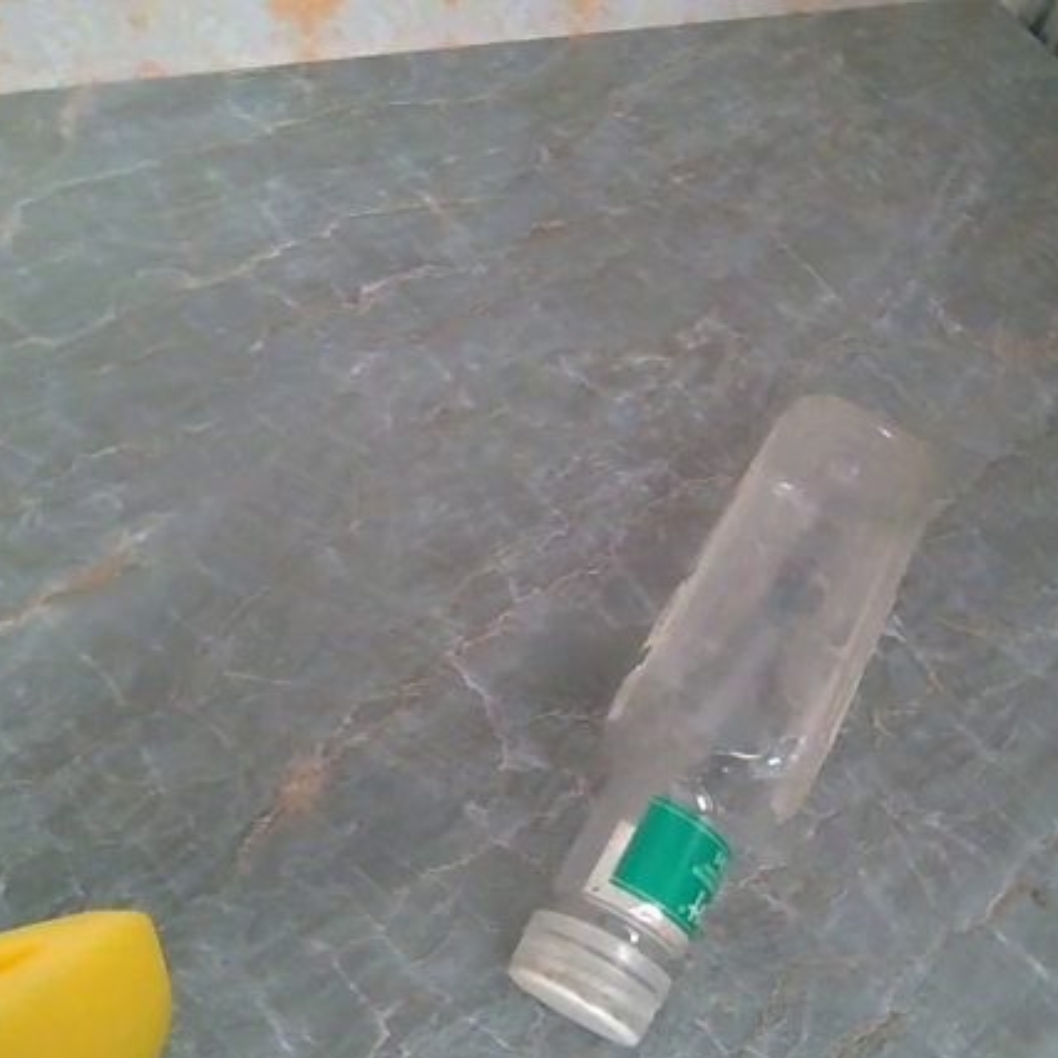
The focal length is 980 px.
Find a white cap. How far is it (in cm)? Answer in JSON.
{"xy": [574, 967], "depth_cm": 24.3}
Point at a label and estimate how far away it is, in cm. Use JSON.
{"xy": [674, 863], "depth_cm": 25.6}
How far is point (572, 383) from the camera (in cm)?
39.3
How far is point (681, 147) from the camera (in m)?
0.485
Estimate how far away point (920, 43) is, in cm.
58.2
